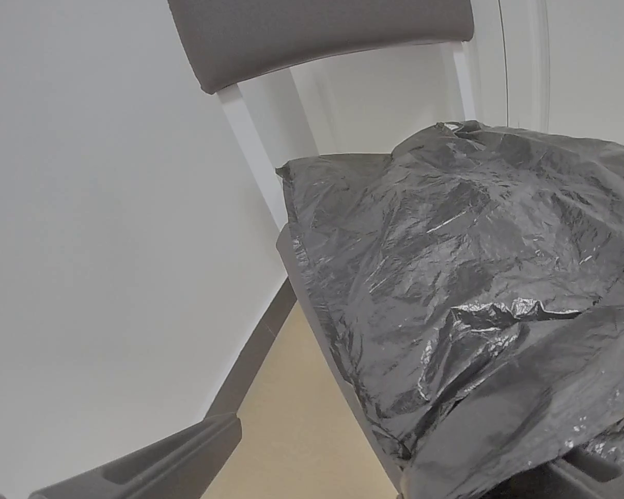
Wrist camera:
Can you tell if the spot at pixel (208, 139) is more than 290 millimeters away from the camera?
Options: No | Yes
Yes
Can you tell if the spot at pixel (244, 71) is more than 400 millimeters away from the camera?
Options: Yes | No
No
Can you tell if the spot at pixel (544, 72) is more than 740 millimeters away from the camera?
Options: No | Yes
No
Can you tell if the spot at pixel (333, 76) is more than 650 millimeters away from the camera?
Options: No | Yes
No
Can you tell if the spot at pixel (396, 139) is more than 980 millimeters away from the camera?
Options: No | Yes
No
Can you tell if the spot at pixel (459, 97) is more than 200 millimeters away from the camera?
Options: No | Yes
Yes
